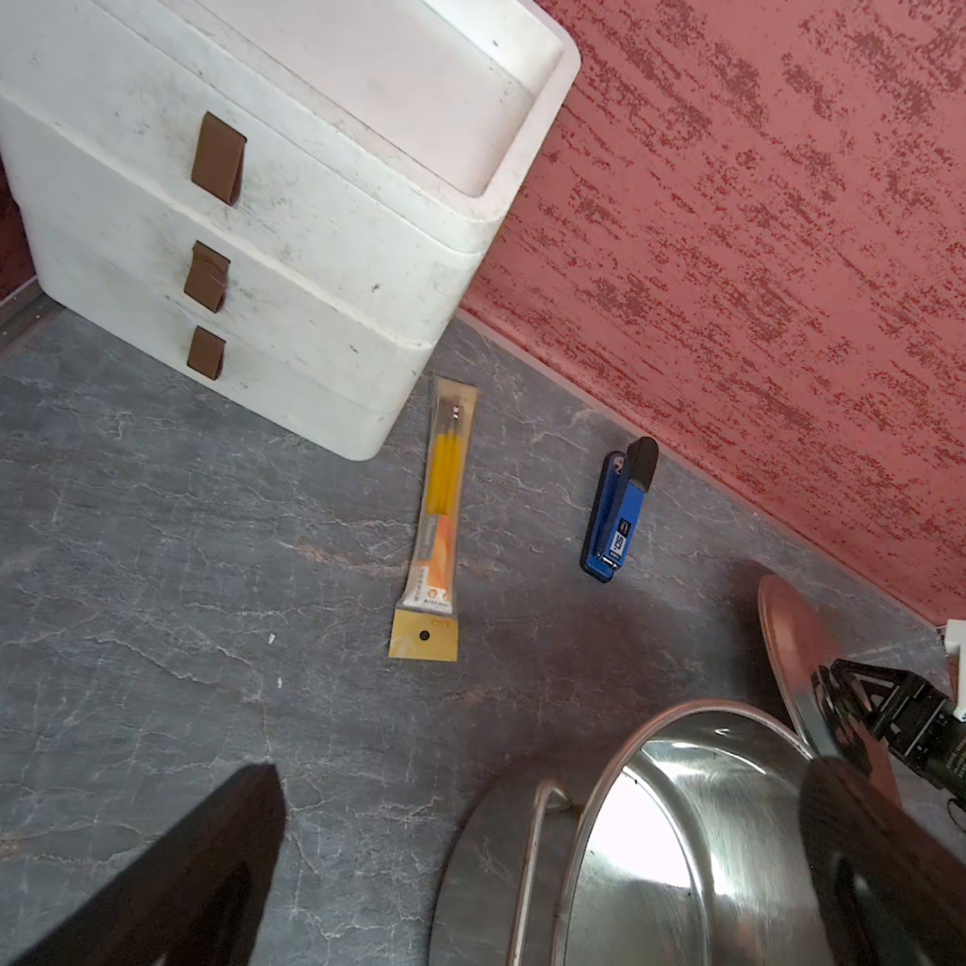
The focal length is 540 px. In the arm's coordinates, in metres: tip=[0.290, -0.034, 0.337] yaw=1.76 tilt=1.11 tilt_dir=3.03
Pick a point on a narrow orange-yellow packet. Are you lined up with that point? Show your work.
Narrow orange-yellow packet: pixel (436, 520)
Where the gripper would land, going straight down: (272, 823)
Error right in the picture ≈ 0.077 m
Error up in the picture ≈ 0.210 m
Picture right, in the arm's axes = (cos(yaw), sin(yaw)) = (cos(1.76), sin(1.76)) = (-0.188, 0.982)
Picture up, in the arm's axes = (-sin(yaw), cos(yaw)) = (-0.982, -0.188)
Move = error right × picture right + error up × picture up = 0.077 × (-0.188, 0.982) + 0.210 × (-0.982, -0.188) = (-0.221, 0.036) m
New position = tip + move = (0.290, -0.034) + (-0.221, 0.036) = (0.069, 0.002) m
Distance to move = √((-0.221)² + 0.036²) = 0.224 m
Lined up (within 0.02 m)? 0.224 ≥ 0.02, so no
